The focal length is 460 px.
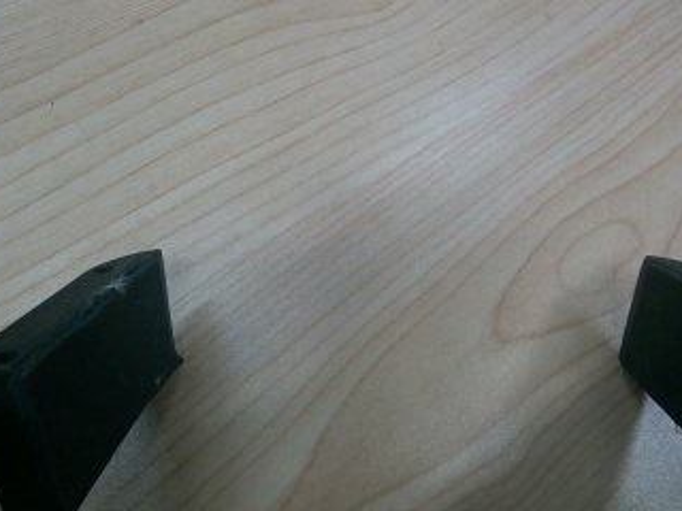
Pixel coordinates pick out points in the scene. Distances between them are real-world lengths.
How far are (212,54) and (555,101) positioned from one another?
98 millimetres

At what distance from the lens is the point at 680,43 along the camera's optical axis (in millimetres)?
132

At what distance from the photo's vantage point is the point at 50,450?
0.186 ft

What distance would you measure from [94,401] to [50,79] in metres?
0.107

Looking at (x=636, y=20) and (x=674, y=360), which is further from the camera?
(x=636, y=20)

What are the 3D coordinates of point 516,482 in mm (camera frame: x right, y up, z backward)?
(34, -43, -87)

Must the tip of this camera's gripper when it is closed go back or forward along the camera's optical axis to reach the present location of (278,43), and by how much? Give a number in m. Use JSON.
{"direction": "forward", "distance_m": 0.022}

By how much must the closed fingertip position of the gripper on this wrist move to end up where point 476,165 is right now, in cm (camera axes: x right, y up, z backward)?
(2.2, 3.1, -0.3)

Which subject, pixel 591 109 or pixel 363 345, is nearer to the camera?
pixel 363 345

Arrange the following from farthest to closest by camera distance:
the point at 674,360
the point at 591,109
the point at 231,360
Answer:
the point at 591,109, the point at 231,360, the point at 674,360

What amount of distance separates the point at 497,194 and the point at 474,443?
58 millimetres

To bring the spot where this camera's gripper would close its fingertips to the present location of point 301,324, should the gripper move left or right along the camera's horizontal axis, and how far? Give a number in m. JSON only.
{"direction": "left", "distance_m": 0.021}

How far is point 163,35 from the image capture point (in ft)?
0.453

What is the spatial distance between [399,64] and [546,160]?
49 mm

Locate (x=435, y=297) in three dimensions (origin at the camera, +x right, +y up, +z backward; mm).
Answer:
(21, -9, -102)

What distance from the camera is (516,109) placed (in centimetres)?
12.3

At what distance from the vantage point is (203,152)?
12.0 centimetres

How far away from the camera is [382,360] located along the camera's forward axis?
0.097 metres

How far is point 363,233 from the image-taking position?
10.9cm

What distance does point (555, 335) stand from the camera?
9.8 cm

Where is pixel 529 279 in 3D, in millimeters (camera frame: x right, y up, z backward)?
(43, -6, -103)

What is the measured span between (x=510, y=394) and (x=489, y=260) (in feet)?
0.098

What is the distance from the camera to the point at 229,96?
128mm

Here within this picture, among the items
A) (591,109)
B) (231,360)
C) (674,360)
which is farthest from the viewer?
(591,109)

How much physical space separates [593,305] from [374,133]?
0.221 ft

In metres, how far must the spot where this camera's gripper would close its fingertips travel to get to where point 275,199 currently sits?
0.036
